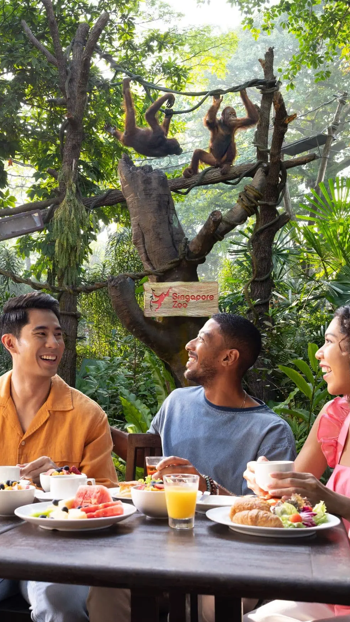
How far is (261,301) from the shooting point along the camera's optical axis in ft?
14.3

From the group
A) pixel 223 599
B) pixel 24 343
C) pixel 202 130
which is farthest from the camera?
pixel 202 130

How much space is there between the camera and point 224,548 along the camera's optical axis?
50.5 inches

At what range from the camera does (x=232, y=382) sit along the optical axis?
8.41 feet

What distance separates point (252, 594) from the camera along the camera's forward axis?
1067 millimetres

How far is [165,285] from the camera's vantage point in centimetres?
397

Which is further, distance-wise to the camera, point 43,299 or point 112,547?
point 43,299

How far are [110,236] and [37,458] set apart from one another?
5973 millimetres

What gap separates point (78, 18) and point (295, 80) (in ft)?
70.0

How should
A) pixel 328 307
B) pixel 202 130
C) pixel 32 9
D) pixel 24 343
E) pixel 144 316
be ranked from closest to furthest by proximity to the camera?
pixel 24 343 → pixel 144 316 → pixel 328 307 → pixel 32 9 → pixel 202 130

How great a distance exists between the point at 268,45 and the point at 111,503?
110 feet

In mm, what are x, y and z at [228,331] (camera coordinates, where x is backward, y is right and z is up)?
(-2631, 227, -89)

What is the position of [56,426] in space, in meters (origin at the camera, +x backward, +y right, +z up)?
(-2.33, -0.45, -0.43)

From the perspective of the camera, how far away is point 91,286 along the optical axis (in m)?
4.60

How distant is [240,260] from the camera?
21.8ft

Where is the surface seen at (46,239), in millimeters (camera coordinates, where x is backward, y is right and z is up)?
(-6195, -1284, 722)

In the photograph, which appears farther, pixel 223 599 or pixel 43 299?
pixel 43 299

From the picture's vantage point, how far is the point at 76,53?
5.45 meters

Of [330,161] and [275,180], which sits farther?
[330,161]

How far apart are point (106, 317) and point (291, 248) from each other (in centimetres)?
256

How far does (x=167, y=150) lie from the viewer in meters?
5.35

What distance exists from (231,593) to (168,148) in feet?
15.3

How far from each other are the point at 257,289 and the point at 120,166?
138 cm
